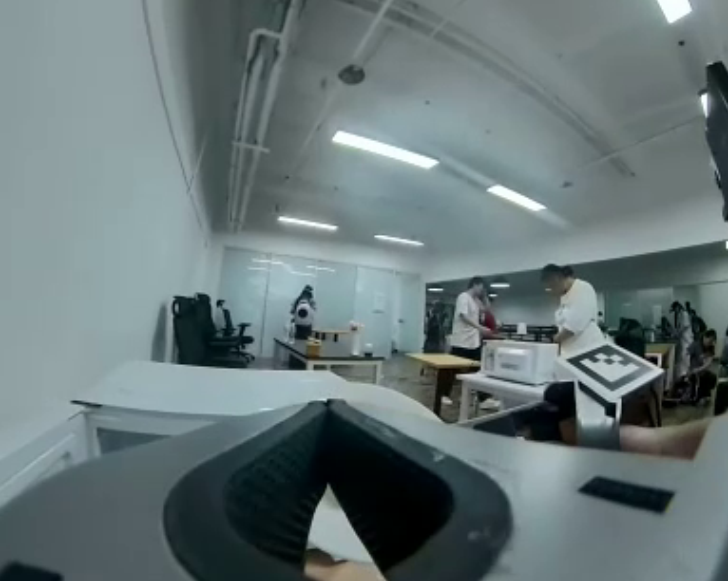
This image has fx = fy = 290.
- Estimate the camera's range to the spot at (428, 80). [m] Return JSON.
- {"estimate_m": 2.57}
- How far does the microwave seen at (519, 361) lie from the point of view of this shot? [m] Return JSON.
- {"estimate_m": 1.71}
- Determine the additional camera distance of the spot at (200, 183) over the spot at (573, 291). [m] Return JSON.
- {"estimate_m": 0.70}
